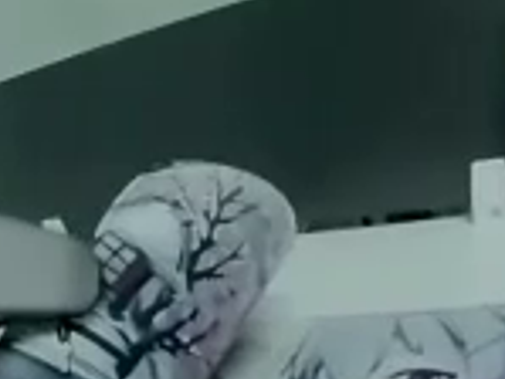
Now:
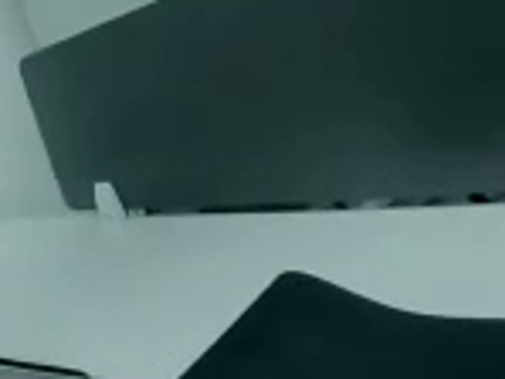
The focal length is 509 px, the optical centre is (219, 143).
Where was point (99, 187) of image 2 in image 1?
[48, 222]
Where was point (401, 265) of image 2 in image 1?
[358, 274]
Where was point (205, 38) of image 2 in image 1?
[163, 77]
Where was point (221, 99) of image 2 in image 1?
[178, 134]
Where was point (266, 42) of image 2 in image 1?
[224, 80]
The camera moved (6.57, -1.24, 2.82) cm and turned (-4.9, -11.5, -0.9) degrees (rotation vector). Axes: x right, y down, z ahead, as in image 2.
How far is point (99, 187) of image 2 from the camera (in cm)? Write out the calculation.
Match in image 1: (48, 222)
Lens distortion: too large to triangulate
Estimated depth ≈ 68.7 cm
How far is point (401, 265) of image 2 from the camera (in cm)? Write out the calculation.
Match in image 1: (358, 274)
Lens distortion: too large to triangulate
Estimated depth ≈ 36.8 cm
